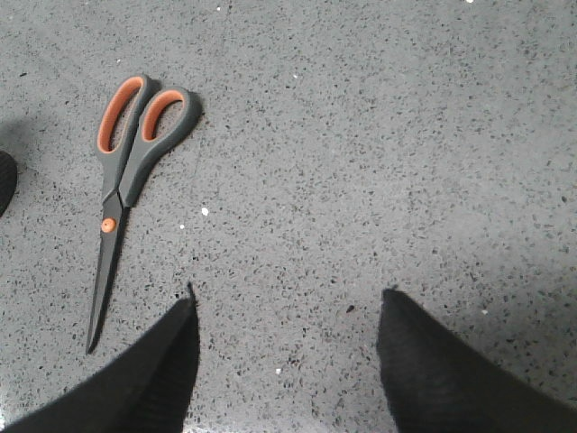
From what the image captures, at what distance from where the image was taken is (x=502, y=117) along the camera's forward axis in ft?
0.818

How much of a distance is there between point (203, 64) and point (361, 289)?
0.702 feet

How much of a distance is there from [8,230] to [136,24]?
0.199 metres

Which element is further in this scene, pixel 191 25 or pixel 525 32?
pixel 191 25

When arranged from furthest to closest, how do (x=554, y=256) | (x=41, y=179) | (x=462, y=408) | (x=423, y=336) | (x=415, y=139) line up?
(x=41, y=179) > (x=415, y=139) > (x=554, y=256) > (x=423, y=336) > (x=462, y=408)

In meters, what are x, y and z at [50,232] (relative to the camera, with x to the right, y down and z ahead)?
(-0.174, 0.018, 0.322)

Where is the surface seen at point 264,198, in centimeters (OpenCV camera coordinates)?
(-1.7, -0.5, 27.7)

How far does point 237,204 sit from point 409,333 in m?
0.200

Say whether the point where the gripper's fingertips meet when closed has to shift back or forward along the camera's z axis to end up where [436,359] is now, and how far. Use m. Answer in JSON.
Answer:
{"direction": "back", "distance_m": 0.036}

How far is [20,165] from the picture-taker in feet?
1.182

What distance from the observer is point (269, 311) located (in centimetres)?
24.8

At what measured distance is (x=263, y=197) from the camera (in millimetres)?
278

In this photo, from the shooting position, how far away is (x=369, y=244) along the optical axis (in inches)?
9.64

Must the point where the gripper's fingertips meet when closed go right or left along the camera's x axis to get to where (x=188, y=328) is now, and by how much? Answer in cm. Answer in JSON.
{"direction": "left", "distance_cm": 2.4}

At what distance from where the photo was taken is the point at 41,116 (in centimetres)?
37.6

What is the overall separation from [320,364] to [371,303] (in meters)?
0.041

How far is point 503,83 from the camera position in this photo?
0.257 m

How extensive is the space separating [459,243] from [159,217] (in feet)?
0.619

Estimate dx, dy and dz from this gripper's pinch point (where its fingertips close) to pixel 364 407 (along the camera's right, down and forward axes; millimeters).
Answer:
(34, 65, 97)

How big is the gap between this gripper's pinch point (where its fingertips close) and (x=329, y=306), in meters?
0.125

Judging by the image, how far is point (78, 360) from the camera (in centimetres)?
27.4

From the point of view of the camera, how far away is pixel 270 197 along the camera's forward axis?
0.276 metres

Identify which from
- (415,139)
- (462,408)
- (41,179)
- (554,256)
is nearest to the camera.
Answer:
(462,408)

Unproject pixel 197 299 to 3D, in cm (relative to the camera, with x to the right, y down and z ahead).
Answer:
(-5.6, 5.5, 26.4)

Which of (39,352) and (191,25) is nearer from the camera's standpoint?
(39,352)

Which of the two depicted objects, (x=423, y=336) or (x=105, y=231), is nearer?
(x=423, y=336)

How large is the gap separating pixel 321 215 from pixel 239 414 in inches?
4.57
